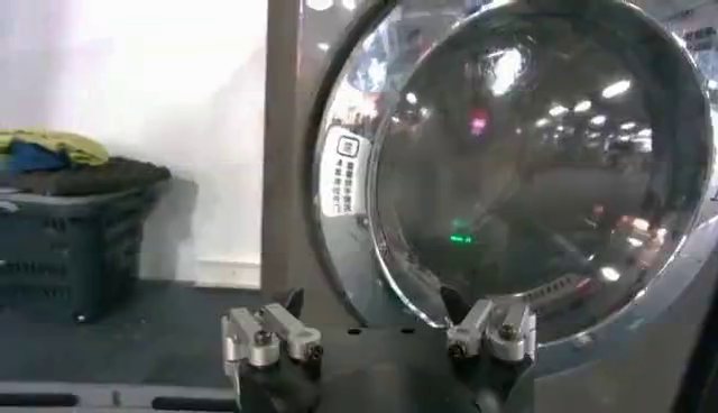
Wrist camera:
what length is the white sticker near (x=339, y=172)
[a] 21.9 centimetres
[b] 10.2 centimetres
b

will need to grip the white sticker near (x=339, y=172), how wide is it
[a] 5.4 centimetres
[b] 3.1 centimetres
a

